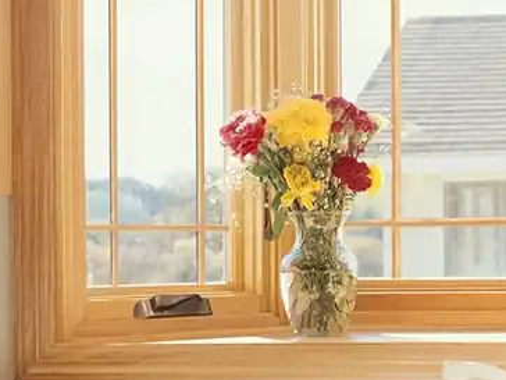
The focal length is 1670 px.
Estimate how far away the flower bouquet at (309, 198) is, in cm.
273.6
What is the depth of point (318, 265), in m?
2.748
